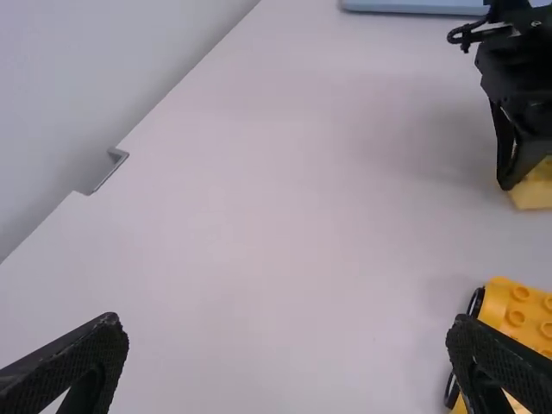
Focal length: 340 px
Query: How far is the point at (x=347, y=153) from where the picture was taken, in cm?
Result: 32.1
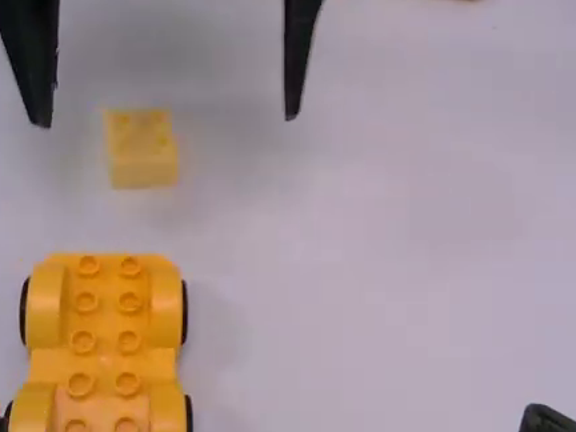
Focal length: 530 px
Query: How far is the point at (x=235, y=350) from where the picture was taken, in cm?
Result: 22.4
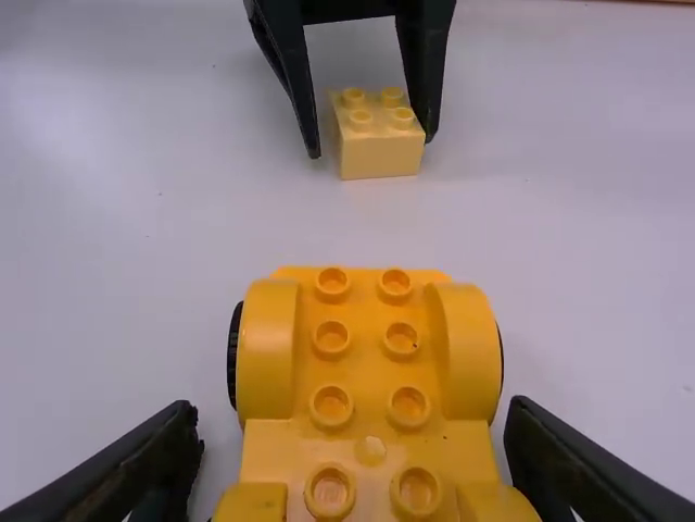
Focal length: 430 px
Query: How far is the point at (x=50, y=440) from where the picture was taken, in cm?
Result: 10.3
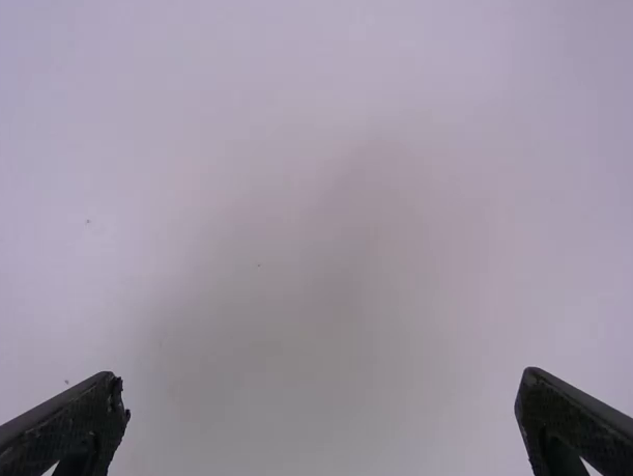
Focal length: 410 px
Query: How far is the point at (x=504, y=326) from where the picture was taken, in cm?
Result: 19.6
